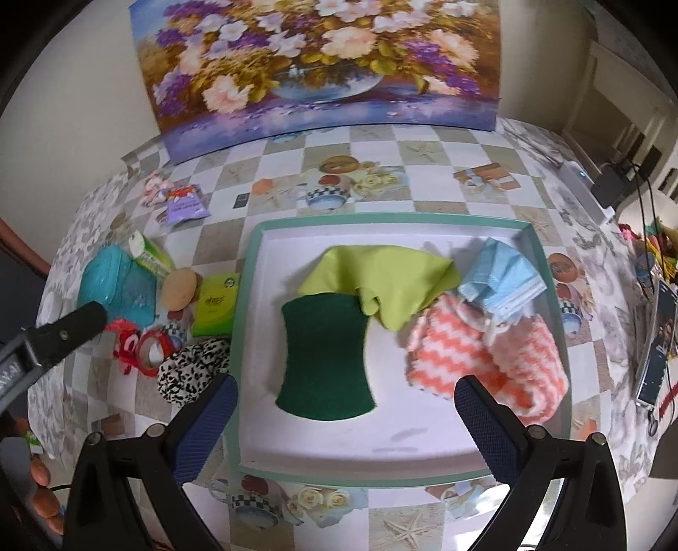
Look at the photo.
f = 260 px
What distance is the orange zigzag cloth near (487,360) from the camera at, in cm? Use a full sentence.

The distance between the lens and the orange zigzag cloth near (487,360) is 18.7cm.

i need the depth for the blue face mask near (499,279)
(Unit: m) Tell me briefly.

The depth of the blue face mask near (499,279) is 0.193m.

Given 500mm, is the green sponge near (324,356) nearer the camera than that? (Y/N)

Y.

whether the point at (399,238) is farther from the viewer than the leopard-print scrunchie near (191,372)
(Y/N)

Y.

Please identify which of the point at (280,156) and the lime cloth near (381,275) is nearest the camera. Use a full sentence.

Of the point at (280,156) and the lime cloth near (381,275), the camera is closer to the lime cloth near (381,275).

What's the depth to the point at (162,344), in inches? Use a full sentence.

The camera sees the point at (162,344) at a depth of 8.8in.

